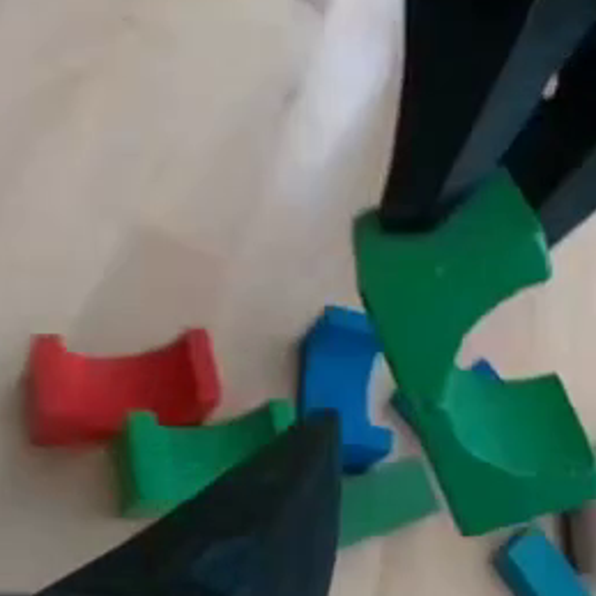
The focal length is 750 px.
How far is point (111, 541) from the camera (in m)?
0.25
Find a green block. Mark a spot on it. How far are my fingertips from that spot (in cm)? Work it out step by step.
Where the fingertips would meet: pixel (467, 452), depth ~ 10.9 cm
Green block: pixel (390, 500), depth ~ 29.9 cm
Ahead = object depth - fingertip depth = 29.9 - 10.9 = 19.0 cm
Right of the fingertips ~ -1.2 cm
Down from the fingertips ~ 5.2 cm
Distance = sqrt(ahead**2 + right**2 + down**2) = sqrt(19.0**2 + (-1.2)**2 + 5.2**2) = 19.7 cm
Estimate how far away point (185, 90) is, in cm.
37.0
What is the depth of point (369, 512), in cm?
29.2
